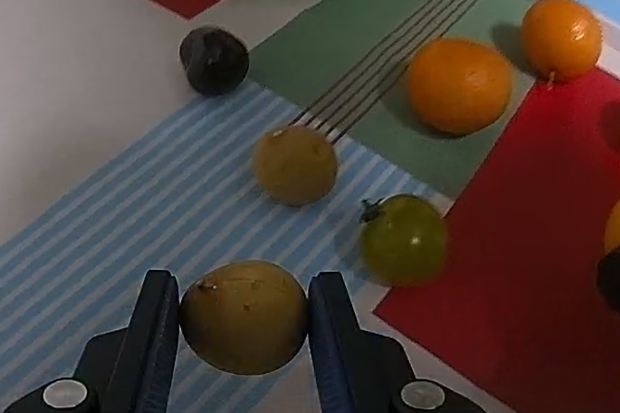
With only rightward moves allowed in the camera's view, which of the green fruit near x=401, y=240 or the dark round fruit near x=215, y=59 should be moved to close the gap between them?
the dark round fruit
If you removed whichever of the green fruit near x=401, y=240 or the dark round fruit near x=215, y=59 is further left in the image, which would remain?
the green fruit
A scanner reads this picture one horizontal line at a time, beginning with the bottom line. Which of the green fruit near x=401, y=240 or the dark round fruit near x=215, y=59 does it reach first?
the green fruit
